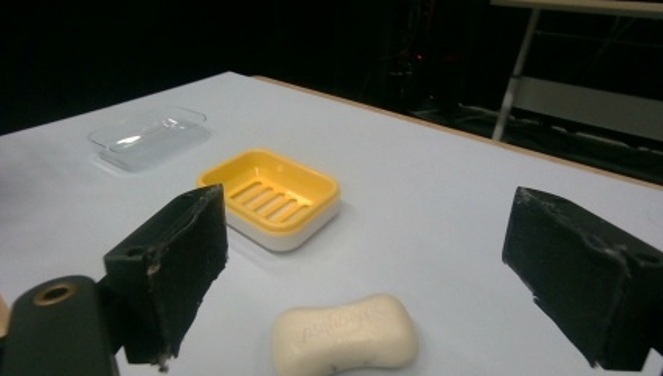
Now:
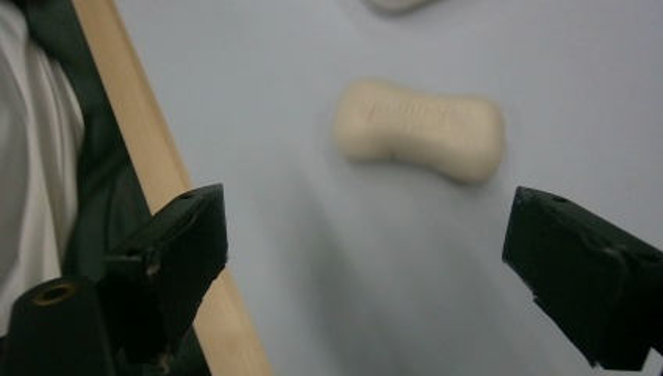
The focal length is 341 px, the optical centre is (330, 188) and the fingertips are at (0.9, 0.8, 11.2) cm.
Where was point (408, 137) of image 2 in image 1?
[340, 346]
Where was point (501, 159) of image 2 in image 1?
[416, 336]
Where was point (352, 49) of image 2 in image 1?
[266, 288]
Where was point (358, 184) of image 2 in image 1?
out of view
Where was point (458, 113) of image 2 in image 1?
[370, 311]
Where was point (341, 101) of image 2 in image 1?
[274, 336]
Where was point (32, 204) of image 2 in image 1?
out of view
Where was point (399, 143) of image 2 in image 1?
[335, 355]
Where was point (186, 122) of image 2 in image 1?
out of view
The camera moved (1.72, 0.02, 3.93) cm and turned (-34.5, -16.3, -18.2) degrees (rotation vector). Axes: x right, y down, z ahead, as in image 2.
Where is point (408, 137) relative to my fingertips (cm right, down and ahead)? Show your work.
In image 1: (340, 346)
Lens distortion: small, but the point shifts too little to triangulate reliably
Depth ≈ 17.5 cm
Right of the camera = (x - centre x) * depth / focal length = (408 - 330) * 17.5 / 341 = 4.0 cm
Down from the camera = (y - centre y) * depth / focal length = (137 - 188) * 17.5 / 341 = -2.6 cm
From the fingertips = (right, down, depth) - fingertips = (4.0, -2.6, 17.5) - (0.9, 0.8, 11.2) = (3.1, -3.4, 6.3) cm
Would closing now pinch that exact spot? no
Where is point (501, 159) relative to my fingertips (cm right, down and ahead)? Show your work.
In image 1: (416, 336)
Lens distortion: small
Corrected for the turn = (416, 336) rotated by (34.5, 16.3, 18.2) degrees = (497, 163)
Shift in x = 497 - 501 = -4 px, too small to triangulate
Depth ≈ 17.5 cm
Right of the camera = (x - centre x) * depth / focal length = (501 - 330) * 17.5 / 341 = 8.8 cm
Down from the camera = (y - centre y) * depth / focal length = (159 - 188) * 17.5 / 341 = -1.5 cm
From the fingertips = (right, down, depth) - fingertips = (8.8, -1.5, 17.5) - (0.9, 0.8, 11.2) = (7.9, -2.3, 6.3) cm
Would closing now pinch that exact spot? no
